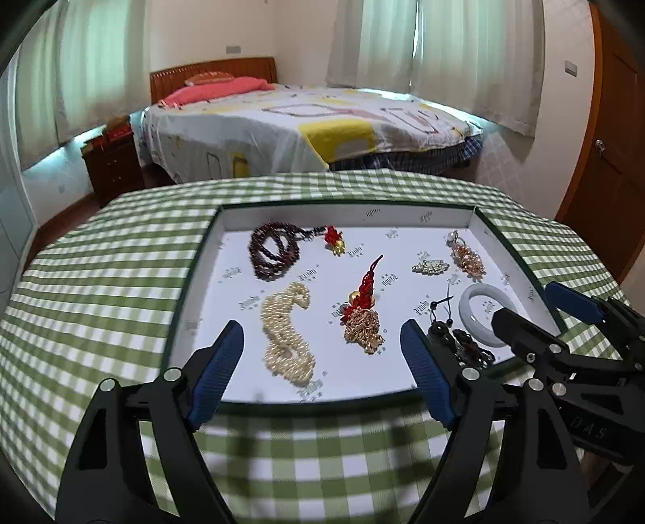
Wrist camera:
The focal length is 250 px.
sensor-to-point at (375, 109) distance (centimeters): 81.3
dist the point at (313, 261) to the point at (394, 62) (centimeters): 180.9
lens-to-point at (442, 255) distance (centimeters): 26.1
camera-nearest of the point at (313, 261) and the point at (197, 138): point at (313, 261)
depth at the point at (258, 141) (centimeters): 50.6
real distance the point at (477, 144) to the point at (375, 109) (centimeters): 77.2
distance camera to the point at (394, 62) (centimeters): 128.3
